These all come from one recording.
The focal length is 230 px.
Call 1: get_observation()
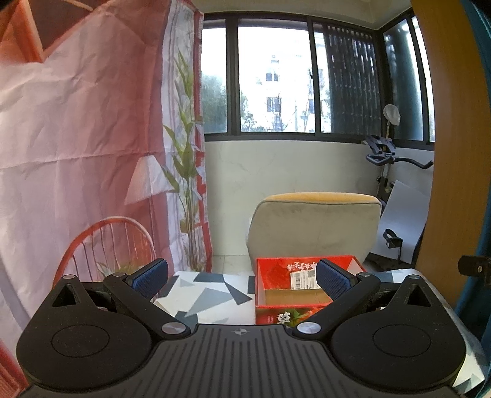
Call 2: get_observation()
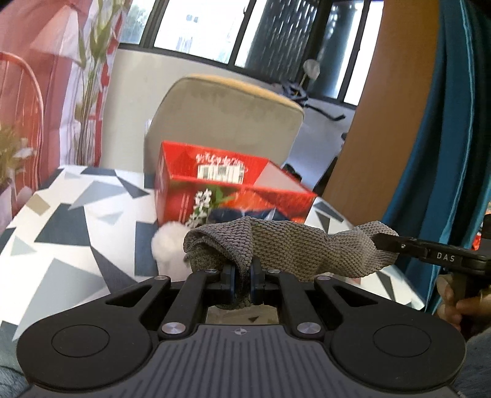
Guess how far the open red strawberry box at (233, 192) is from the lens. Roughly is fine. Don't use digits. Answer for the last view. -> thirty-six centimetres
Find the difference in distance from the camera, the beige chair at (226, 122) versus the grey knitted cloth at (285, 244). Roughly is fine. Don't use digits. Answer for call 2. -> forty centimetres
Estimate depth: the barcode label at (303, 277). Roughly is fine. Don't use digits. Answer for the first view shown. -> sixty-one centimetres
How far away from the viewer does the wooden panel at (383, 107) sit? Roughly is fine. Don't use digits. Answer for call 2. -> sixty-two centimetres
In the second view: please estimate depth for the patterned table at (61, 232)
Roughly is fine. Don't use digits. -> twenty-nine centimetres
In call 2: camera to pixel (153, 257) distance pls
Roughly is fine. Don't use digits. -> thirty centimetres
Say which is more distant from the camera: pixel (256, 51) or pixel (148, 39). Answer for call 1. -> pixel (256, 51)
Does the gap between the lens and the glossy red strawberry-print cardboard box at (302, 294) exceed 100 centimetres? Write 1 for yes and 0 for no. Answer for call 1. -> 0
